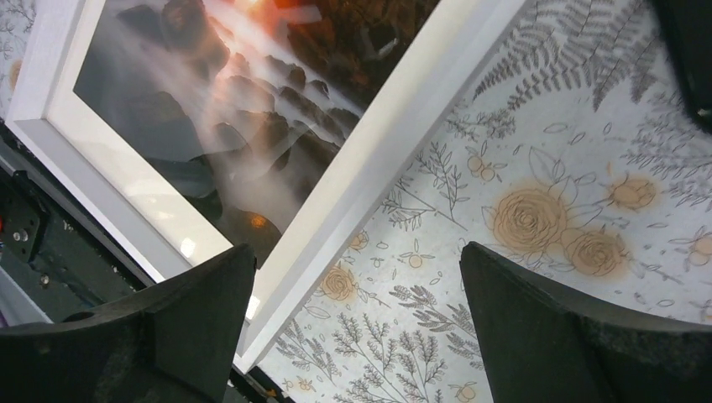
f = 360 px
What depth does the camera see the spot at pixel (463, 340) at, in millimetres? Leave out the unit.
249
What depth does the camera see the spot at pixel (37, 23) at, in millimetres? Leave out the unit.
333
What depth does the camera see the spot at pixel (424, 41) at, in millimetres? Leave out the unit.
231
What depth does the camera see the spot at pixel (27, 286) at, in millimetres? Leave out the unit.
417
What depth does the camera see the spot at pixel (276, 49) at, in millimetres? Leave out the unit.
268
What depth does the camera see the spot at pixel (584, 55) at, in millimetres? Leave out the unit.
202
